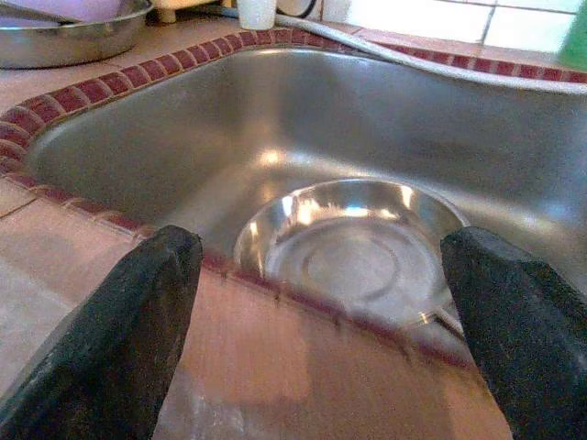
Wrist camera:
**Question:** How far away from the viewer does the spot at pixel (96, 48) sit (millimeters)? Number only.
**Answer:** 283

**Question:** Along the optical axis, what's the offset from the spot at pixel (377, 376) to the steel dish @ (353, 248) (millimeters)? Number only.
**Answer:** 185

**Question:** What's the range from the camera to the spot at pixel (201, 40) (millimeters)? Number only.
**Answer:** 369

